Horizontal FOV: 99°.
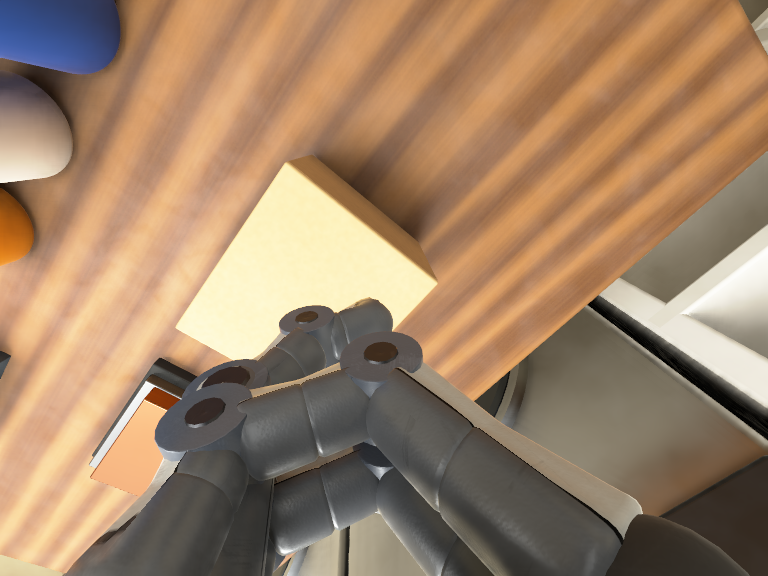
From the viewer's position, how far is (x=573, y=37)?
10.50 inches

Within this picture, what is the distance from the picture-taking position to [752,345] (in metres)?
0.513

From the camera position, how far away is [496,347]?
390mm

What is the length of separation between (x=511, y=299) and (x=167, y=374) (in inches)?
15.46

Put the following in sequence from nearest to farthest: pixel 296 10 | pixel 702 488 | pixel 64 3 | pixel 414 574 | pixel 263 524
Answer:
pixel 263 524 → pixel 64 3 → pixel 296 10 → pixel 702 488 → pixel 414 574

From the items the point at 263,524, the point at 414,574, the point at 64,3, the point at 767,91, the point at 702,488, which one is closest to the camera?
the point at 263,524

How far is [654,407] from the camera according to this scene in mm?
434

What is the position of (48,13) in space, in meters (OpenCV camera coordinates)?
(-0.198, -0.162, 0.193)

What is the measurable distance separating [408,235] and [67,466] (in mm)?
543

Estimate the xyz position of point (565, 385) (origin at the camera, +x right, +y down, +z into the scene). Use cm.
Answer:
(30.7, 16.5, 55.4)

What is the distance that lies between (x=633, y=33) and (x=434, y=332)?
1.039ft

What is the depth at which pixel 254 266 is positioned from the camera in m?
0.225

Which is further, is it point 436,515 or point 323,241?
point 323,241

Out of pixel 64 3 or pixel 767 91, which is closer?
pixel 64 3

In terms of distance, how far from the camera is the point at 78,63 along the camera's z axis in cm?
23.5

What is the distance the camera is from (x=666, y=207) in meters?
0.330

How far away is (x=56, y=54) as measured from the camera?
216mm

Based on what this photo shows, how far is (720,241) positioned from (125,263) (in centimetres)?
131.0

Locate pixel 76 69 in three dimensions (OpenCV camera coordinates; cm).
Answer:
(-22.7, -16.1, 24.2)

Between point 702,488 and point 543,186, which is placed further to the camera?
point 702,488

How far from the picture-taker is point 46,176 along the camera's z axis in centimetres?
27.9

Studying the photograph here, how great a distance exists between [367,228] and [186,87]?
0.201 meters

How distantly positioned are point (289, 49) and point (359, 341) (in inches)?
11.18
